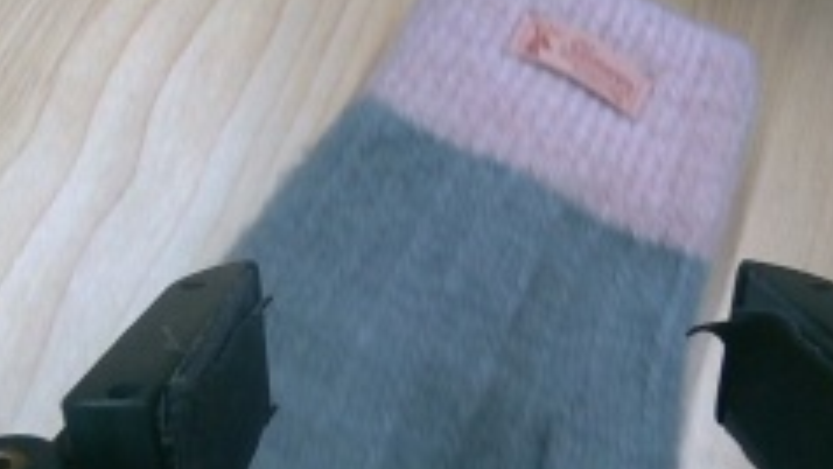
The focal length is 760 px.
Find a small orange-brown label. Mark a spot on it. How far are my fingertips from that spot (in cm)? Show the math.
Where the fingertips would meet: at (478, 296), depth ≈ 10.8 cm
Small orange-brown label: at (551, 43), depth ≈ 16.1 cm
Ahead = object depth - fingertip depth = 16.1 - 10.8 = 5.3 cm
Right of the fingertips ≈ 1.8 cm
Down from the fingertips ≈ -5.6 cm
Total distance = sqrt(ahead^2 + right^2 + down^2) = sqrt(5.3^2 + 1.8^2 + (-5.6)^2) = 7.9 cm
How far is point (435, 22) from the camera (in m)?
0.164
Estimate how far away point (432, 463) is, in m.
0.161
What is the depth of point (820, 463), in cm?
8.5
